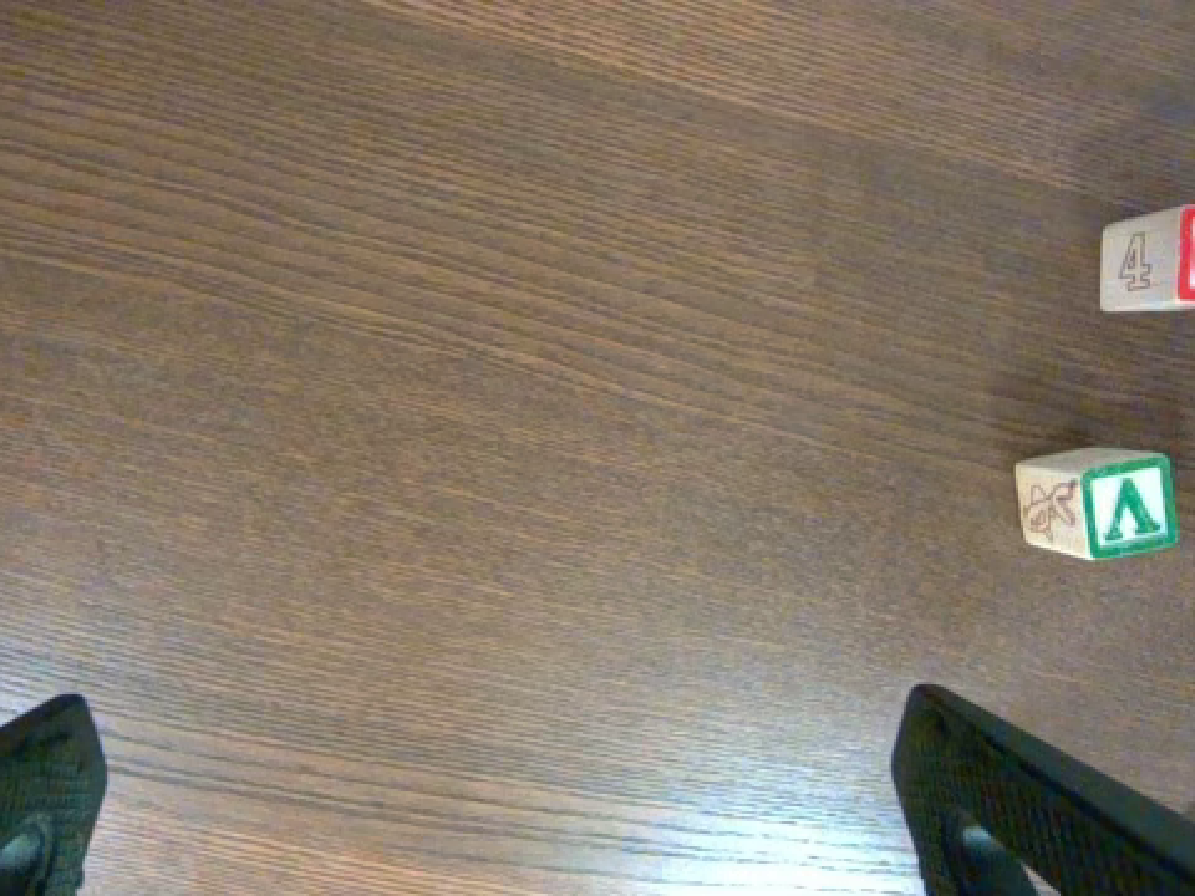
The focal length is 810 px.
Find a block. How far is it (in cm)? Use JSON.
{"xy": [1186, 257], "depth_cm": 24.8}
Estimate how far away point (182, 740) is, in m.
0.273
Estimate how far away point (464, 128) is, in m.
0.265
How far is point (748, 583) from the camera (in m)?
0.280
